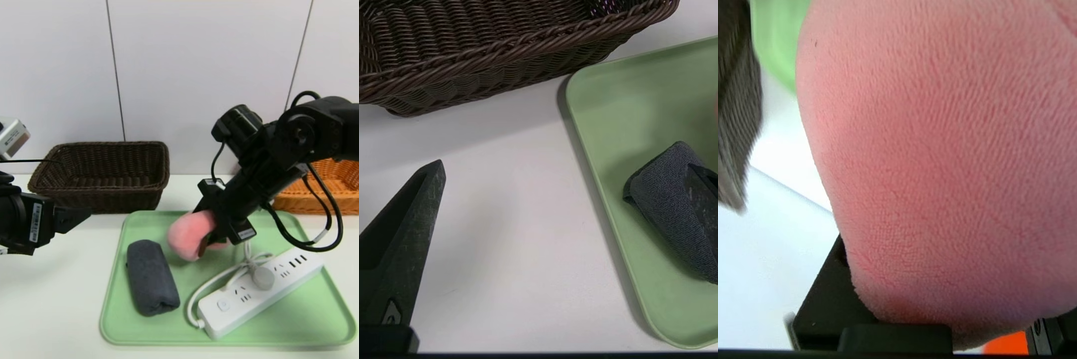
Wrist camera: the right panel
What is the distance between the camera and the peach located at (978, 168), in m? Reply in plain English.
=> The peach located at (978, 168) sits 0.052m from the camera.
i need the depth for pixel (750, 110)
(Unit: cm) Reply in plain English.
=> Measured from the camera, pixel (750, 110) is 30.0cm away.
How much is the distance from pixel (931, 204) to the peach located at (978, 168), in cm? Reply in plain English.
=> Going straight from pixel (931, 204) to the peach located at (978, 168) covers 1.0cm.
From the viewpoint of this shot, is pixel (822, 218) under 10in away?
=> No.
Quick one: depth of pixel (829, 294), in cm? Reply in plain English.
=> Measured from the camera, pixel (829, 294) is 7.4cm away.
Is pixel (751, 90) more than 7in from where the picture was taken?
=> Yes.
